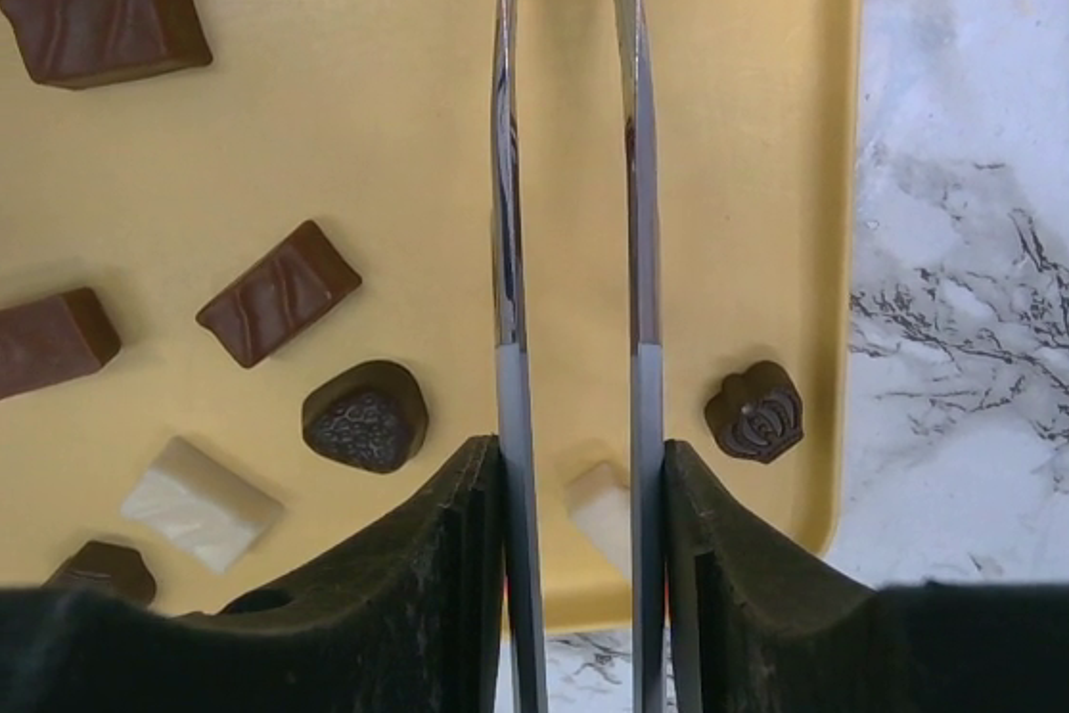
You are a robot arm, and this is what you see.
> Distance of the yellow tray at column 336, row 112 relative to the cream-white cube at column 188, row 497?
around 11.0 cm
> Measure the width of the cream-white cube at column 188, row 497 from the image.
around 3.3 cm
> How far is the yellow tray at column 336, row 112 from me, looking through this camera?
around 18.4 cm
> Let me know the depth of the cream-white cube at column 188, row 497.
around 20.0 cm
